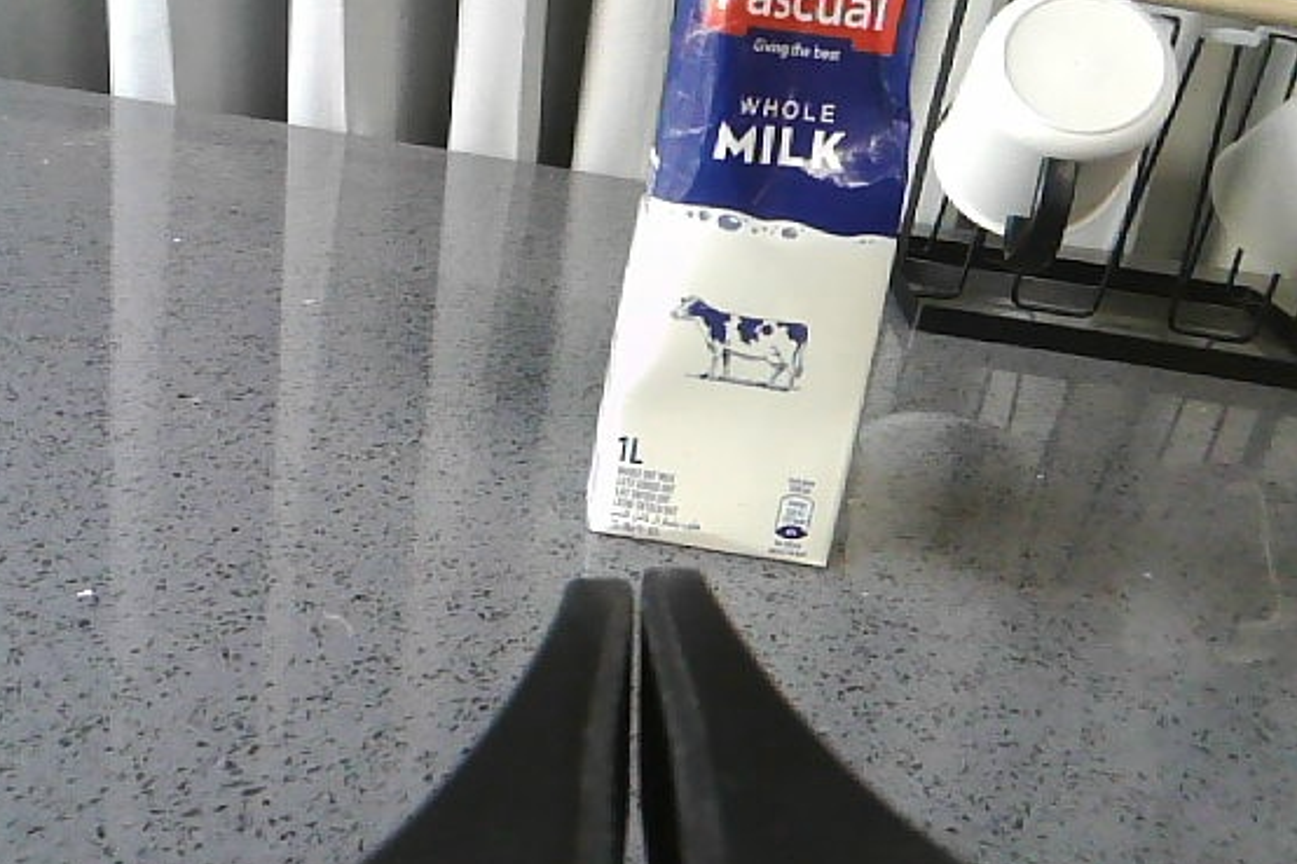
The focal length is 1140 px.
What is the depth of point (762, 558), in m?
0.36
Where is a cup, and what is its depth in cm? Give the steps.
Location: (1071, 80)
Edge pixels: (964, 81), (1136, 165)
Apparent size = √((1136 - 964)² + (165 - 81)²) = 191 px
Physical size ≈ 8.5 cm
Distance = focal length · physical size / apparent size = 1140 · 8.5 / 191 = 50.7 cm
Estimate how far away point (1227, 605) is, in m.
0.37
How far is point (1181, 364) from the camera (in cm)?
58.1
